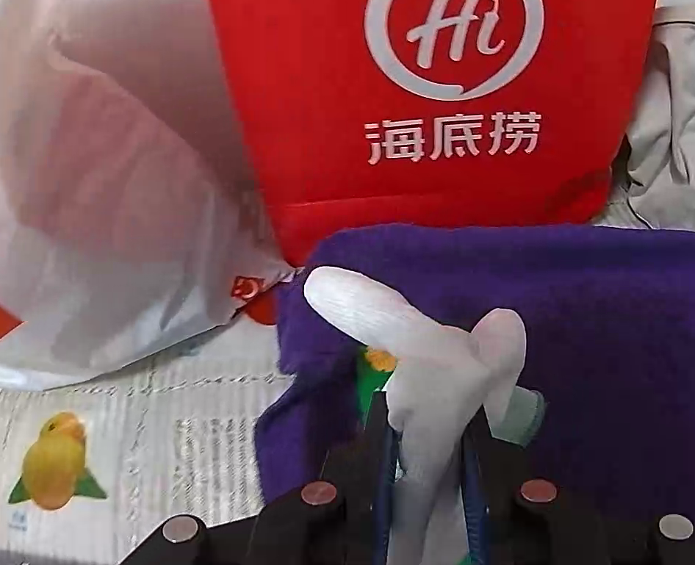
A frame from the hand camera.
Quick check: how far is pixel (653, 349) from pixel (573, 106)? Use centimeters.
Estimated: 15.2cm.
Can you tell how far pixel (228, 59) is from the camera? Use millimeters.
Somewhere near 198mm.
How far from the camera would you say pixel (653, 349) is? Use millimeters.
It's 222mm away.
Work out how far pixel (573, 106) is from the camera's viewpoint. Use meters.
That's 0.213m.
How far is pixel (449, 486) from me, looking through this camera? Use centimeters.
It's 10.5cm away.
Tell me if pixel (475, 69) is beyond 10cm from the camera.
yes
